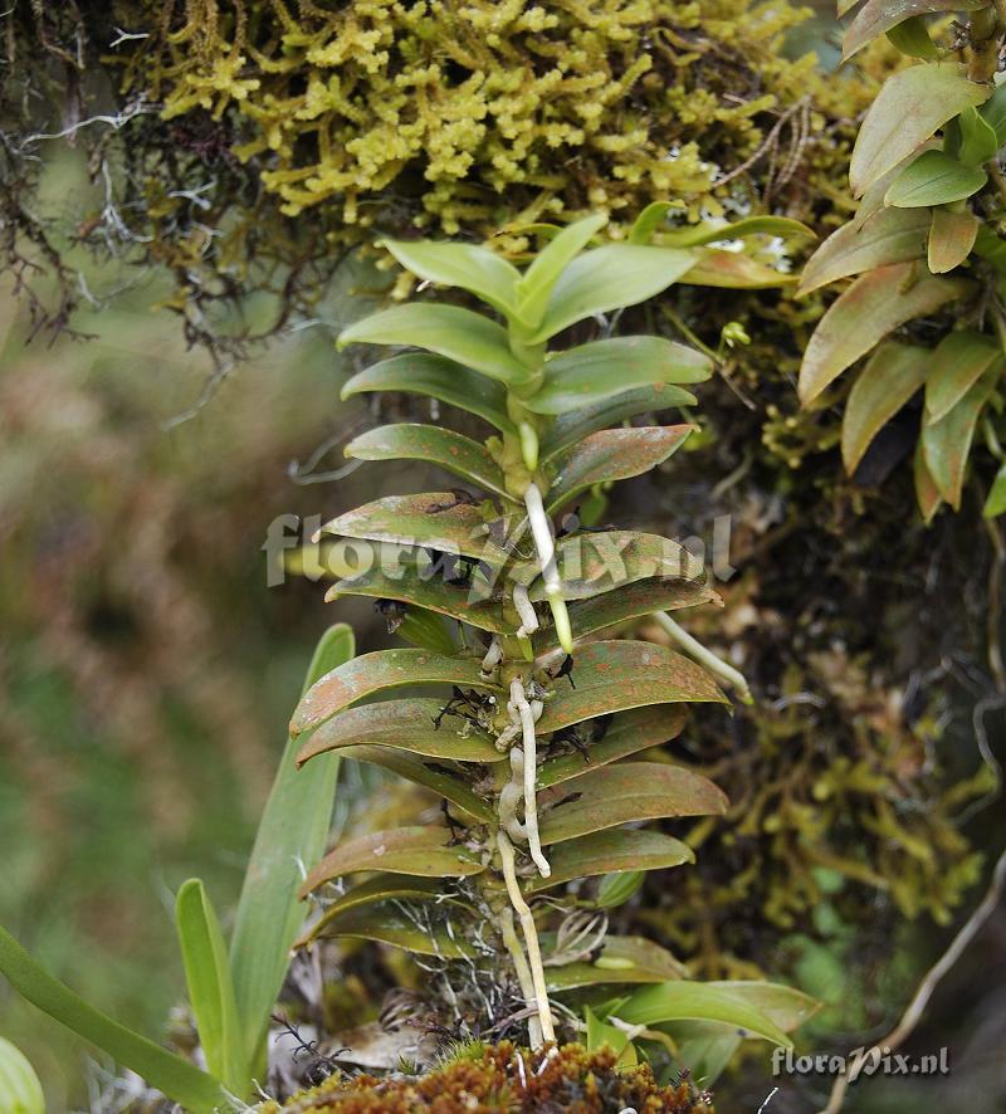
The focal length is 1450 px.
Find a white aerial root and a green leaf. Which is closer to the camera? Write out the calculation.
White aerial root: at (528, 939), depth ≈ 29.5 cm
Green leaf: at (279, 868), depth ≈ 35.3 cm
Compare the depths: 29.5 < 35.3
Closer to the camera: white aerial root
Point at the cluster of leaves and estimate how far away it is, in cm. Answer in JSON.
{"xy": [523, 654], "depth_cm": 30.0}
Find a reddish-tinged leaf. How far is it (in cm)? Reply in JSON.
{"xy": [381, 680], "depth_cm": 29.2}
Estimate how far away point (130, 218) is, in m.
0.39
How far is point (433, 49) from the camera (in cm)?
35.0
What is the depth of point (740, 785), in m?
0.42
